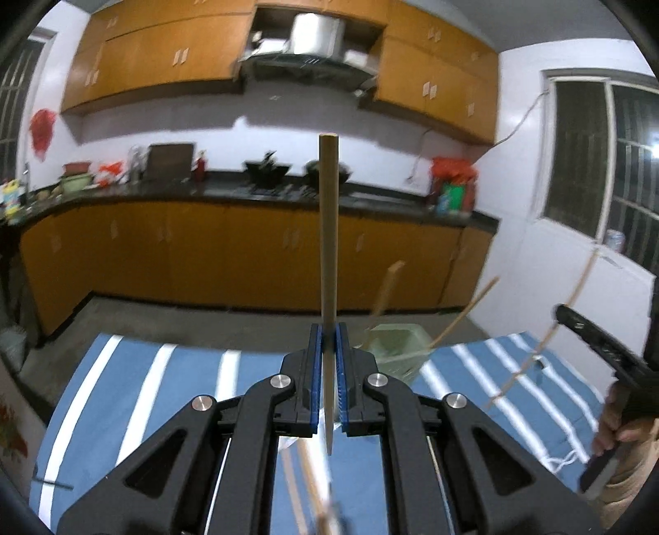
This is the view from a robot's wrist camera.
Between the point at (419, 343) and the point at (301, 345), what's the distance? I need it in feet. No need to be exact. Number only.
=> 4
Say whether the point at (301, 345) is located less than 3 feet from the camera that shot this. Answer yes or no.
=> no
What depth would a depth sensor at the camera report for the point at (245, 226)? I need it in feet. No need to be exact. Number only.
=> 4
How much distance separates the camera from the point at (419, 343)? I need it in feet. No need to be exact. Number only.
=> 1
